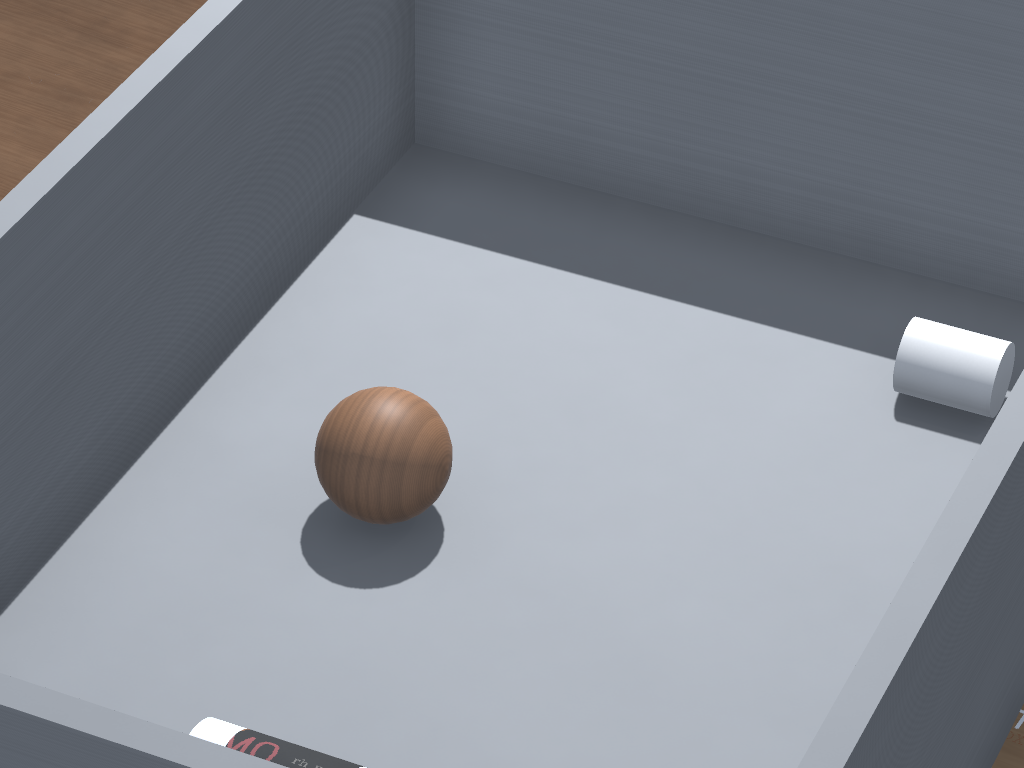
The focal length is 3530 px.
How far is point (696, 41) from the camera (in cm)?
159.2
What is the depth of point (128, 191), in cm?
141.8
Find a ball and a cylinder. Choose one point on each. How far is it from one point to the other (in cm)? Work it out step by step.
Ball: pixel (383, 455), depth ~ 142.2 cm
Cylinder: pixel (953, 367), depth ~ 150.9 cm
Difference across the image ~ 24.3 cm
Depth difference = 150.9 - 142.2 = 8.7 cm
Total distance = sqrt(difference across the image**2 + depth difference**2) = sqrt(24.3**2 + 8.7**2) = 25.8 cm
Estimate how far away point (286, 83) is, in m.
1.534
